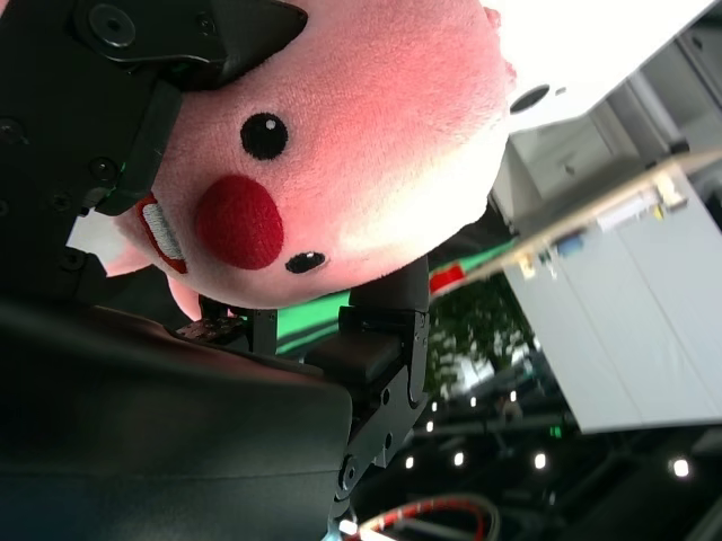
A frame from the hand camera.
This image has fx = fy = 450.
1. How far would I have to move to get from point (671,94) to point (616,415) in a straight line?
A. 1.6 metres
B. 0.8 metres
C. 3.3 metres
A
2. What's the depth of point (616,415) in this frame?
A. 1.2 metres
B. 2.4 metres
B
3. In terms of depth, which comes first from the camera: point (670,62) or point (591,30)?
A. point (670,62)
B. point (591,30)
B
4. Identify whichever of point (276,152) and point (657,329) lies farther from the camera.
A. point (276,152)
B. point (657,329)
B
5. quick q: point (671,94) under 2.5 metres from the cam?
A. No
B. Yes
B
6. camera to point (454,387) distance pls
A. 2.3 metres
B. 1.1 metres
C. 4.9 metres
C
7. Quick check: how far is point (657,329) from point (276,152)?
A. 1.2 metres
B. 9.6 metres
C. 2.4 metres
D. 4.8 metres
C
